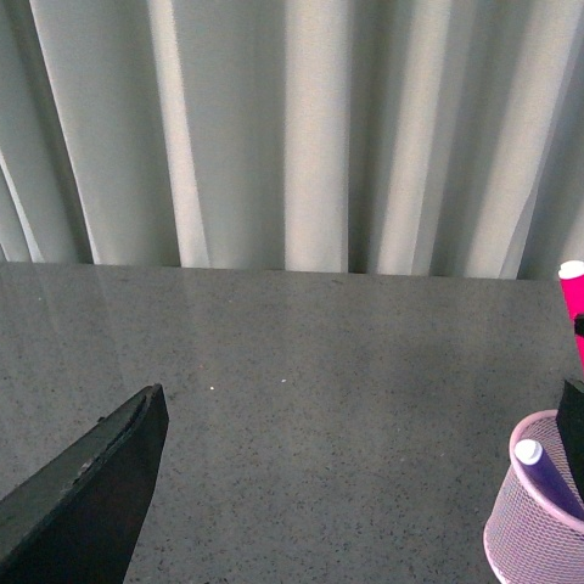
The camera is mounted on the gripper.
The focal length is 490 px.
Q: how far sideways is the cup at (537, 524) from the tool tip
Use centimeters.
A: right: 11.6
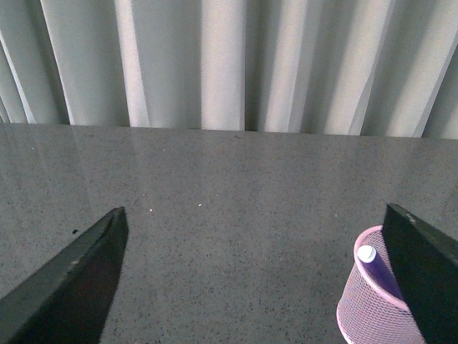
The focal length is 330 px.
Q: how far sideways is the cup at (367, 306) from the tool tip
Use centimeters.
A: right: 11.4
